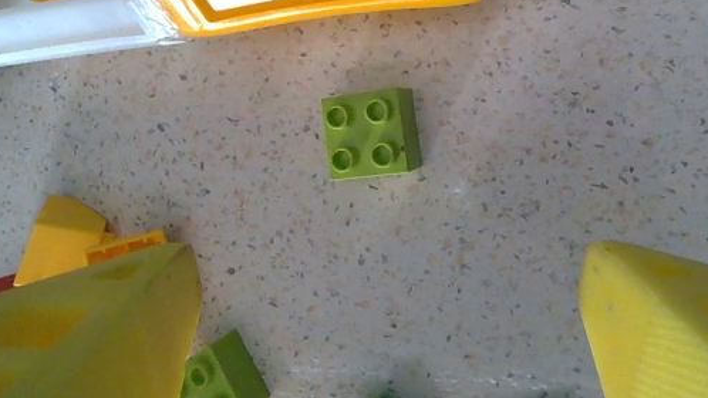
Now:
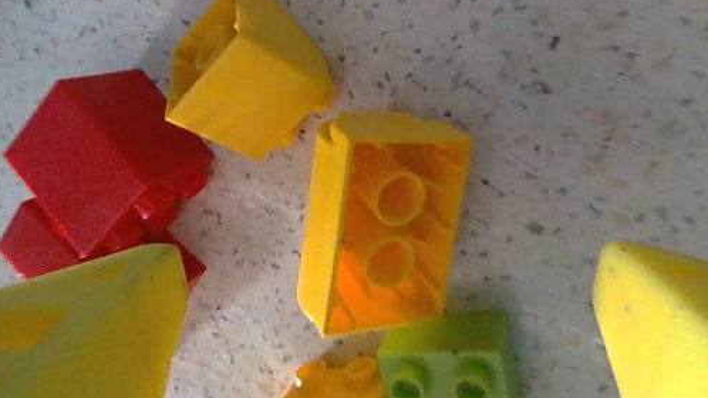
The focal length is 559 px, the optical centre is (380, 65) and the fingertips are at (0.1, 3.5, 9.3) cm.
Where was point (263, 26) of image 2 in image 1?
[53, 214]
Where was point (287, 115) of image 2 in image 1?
[82, 259]
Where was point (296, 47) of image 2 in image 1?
[82, 220]
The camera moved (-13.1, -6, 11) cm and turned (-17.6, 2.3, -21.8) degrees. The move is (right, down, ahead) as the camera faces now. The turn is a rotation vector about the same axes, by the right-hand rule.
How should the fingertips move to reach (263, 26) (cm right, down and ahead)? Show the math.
Match in image 1: (53, 214)
Lens distortion: small
Without the rotation = (53, 214) rotated by (17.6, -2.3, 21.8) degrees = (22, -94)
Disparity in x = 22 − 263 = -241 px
Pixels from centre = 22 − 380 = -358 px
Depth = (focal length × move right − pixels from centre × move ahead) ÷ disparity = (559 × (-13.1) − (-358) × 11) ÷ (-241) = (-7322.9 − (-3938)) ÷ (-241) = -3384.9 ÷ (-241) = 14.0 cm
Right of the camera = (x − centre x) × depth ÷ focal length = (263 − 380) × 14.0 ÷ 559 = -2.9 cm
Down from the camera = (y − centre y) × depth ÷ focal length = (26 − 65) × 14.0 ÷ 559 = -1.0 cm
Offset = (right, down, depth) − fingertips = (-2.9, -1.0, 14.0) − (0.1, 3.5, 9.3) = (-3.0, -4.5, 4.7) cm
Would closing now pinch that exact spot? no
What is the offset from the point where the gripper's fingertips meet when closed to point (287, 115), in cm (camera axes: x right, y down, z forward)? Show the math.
Match in image 1: (82, 259)
Lens distortion: small
Without the rotation = (82, 259) rotated by (17.6, -2.3, 21.8) degrees = (42, -40)
Disparity in x = 42 − 287 = -245 px
Pixels from centre = 42 − 380 = -338 px
Depth = (focal length × move right − pixels from centre × move ahead) ÷ disparity = (559 × (-13.1) − (-338) × 11) ÷ (-245) = (-7322.9 − (-3718)) ÷ (-245) = -3604.9 ÷ (-245) = 14.7 cm
Right of the camera = (x − centre x) × depth ÷ focal length = (287 − 380) × 14.7 ÷ 559 = -2.4 cm
Down from the camera = (y − centre y) × depth ÷ focal length = (115 − 65) × 14.7 ÷ 559 = 1.3 cm
Offset = (right, down, depth) − fingertips = (-2.4, 1.3, 14.7) − (0.1, 3.5, 9.3) = (-2.5, -2.2, 5.4) cm
Would closing now pinch that exact spot? no
